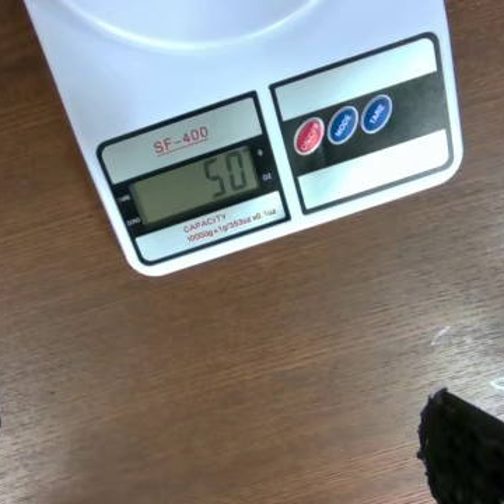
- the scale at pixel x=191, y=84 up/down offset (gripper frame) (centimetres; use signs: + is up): 5.3
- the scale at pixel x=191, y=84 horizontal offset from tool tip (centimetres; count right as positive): -1.0
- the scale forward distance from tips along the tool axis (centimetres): 11.7
